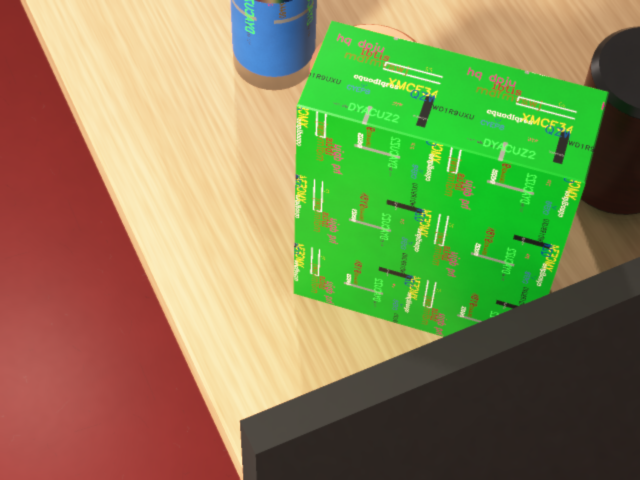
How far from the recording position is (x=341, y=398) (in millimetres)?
703

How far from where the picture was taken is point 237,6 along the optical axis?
91.2 centimetres

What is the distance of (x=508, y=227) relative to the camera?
0.748 m

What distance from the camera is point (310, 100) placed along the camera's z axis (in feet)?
2.356

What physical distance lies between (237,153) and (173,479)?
0.685 m

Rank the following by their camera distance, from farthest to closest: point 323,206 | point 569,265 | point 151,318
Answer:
point 151,318
point 569,265
point 323,206

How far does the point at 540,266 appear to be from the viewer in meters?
0.770

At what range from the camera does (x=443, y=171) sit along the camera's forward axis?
2.377 feet

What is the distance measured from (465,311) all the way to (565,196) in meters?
0.146

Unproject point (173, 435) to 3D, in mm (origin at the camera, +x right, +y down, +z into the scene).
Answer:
(-164, 219, 1562)

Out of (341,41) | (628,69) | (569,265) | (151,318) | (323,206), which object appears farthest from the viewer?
(151,318)

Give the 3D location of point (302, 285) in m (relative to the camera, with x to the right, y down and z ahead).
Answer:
(-0.011, 0.028, 0.870)

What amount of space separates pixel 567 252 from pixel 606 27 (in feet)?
0.644

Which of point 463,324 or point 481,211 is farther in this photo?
point 463,324

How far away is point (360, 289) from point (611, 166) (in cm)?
17.8

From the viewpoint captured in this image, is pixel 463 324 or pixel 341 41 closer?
pixel 341 41

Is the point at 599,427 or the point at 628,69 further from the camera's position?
the point at 599,427

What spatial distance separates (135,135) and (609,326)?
358 mm

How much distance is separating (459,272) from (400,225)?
0.161 feet

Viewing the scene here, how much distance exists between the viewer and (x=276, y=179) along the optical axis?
929 mm

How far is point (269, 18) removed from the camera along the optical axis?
2.968 ft

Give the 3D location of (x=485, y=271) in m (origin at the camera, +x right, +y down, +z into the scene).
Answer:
(0.094, 0.018, 0.791)

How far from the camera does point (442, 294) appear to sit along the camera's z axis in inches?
32.54
